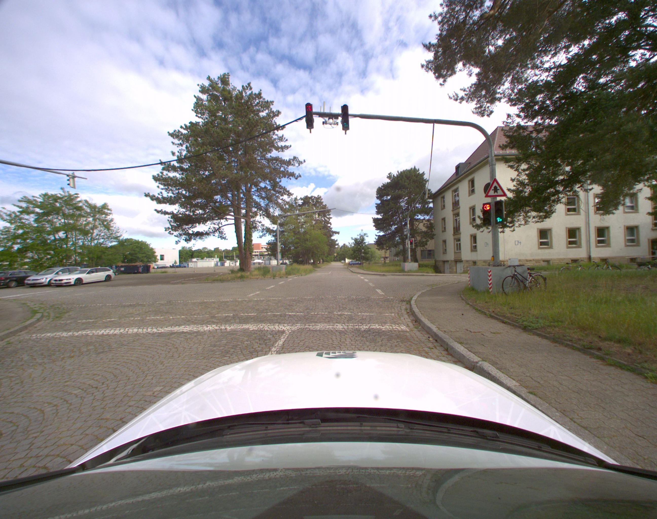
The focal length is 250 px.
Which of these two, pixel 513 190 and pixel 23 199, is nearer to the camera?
pixel 513 190

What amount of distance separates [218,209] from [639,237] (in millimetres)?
43142

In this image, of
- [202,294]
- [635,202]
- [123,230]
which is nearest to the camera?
[202,294]

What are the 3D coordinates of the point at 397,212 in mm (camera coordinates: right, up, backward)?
(11774, 8239, -44769)

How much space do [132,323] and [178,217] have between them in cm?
1765

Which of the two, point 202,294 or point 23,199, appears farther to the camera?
point 23,199

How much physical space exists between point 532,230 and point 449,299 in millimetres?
24967

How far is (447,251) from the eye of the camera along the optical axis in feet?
125

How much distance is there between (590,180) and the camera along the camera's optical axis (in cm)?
647

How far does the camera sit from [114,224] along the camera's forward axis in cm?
3281

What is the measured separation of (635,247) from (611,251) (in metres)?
2.55

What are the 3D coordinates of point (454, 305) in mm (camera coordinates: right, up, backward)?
(3697, -1421, -7474)

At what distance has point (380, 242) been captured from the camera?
41.4 m

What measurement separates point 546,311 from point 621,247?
3323 cm

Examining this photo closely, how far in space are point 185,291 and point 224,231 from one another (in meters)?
17.4

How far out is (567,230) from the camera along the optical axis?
26.0m

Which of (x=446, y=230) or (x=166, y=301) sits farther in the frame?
(x=446, y=230)

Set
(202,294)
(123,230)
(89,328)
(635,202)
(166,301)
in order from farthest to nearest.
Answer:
(123,230)
(635,202)
(202,294)
(166,301)
(89,328)

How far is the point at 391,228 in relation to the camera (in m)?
40.1

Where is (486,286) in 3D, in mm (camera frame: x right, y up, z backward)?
(5064, -919, -8100)

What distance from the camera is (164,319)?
705 cm

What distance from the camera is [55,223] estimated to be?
27587 mm

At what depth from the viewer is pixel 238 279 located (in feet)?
69.6
